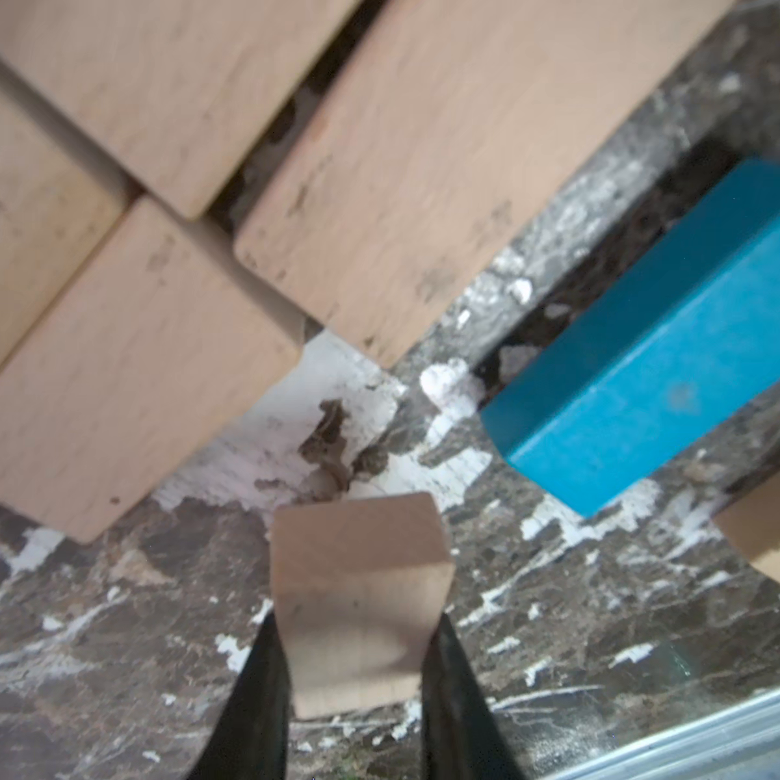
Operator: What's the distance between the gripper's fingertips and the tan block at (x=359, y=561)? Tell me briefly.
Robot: The distance separating the tan block at (x=359, y=561) from the fingertips is 33 millimetres.
